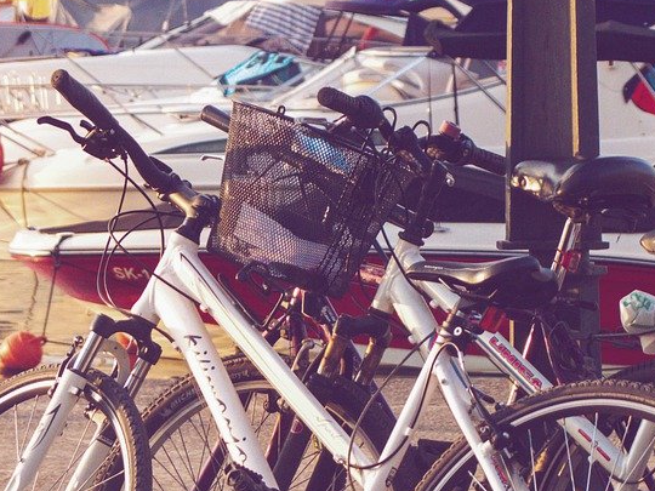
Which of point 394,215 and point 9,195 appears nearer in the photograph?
point 394,215

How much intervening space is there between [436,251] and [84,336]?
7.02 metres

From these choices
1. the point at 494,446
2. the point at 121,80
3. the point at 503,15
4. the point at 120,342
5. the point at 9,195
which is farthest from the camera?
the point at 121,80

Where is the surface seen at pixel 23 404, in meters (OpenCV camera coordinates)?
(-0.62, 0.33, 3.96)

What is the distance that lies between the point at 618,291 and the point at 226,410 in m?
7.64

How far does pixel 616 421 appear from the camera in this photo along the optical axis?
3.27 m

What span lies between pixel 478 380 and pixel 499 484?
96 centimetres

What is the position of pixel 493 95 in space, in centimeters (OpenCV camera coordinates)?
(107, -97, 1266)

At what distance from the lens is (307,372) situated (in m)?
3.77

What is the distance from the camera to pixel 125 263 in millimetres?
12357

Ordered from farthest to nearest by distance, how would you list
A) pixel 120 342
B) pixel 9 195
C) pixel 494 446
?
pixel 9 195 → pixel 120 342 → pixel 494 446

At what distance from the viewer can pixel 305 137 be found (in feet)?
12.1

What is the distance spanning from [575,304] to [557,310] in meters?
0.06

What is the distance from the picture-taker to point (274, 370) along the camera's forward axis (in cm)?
371

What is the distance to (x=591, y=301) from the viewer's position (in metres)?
3.92

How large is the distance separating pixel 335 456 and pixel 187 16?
26.3 metres

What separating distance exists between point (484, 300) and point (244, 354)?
1.92 ft

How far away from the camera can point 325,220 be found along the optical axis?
370 centimetres

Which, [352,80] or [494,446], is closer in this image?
[494,446]

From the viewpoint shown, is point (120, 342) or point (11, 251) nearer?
point (120, 342)

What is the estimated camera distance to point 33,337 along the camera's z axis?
463 inches

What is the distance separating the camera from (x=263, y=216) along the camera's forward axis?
3.73 meters

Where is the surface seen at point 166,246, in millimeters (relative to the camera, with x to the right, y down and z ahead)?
(-327, 2, 3952)
